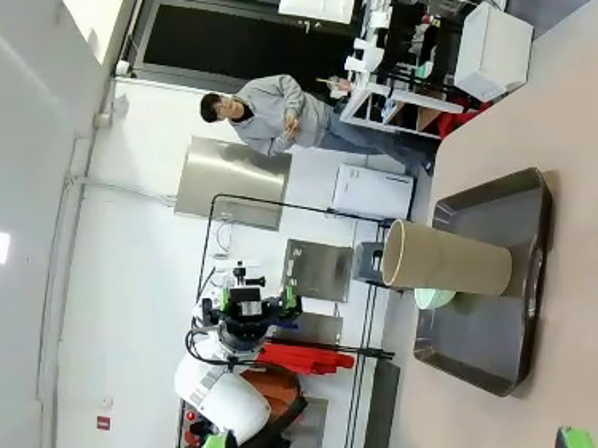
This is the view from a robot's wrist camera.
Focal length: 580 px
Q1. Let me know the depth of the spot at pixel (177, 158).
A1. Looks like 376.5 centimetres.

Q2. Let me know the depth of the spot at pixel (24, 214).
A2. Looks like 283.4 centimetres.

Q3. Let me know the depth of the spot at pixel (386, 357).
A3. Looks like 373.7 centimetres.

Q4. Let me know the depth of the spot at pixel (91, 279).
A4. Looks like 366.5 centimetres.

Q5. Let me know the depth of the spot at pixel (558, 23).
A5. Looks like 243.0 centimetres.

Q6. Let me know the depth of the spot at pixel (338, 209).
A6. Looks like 376.2 centimetres.

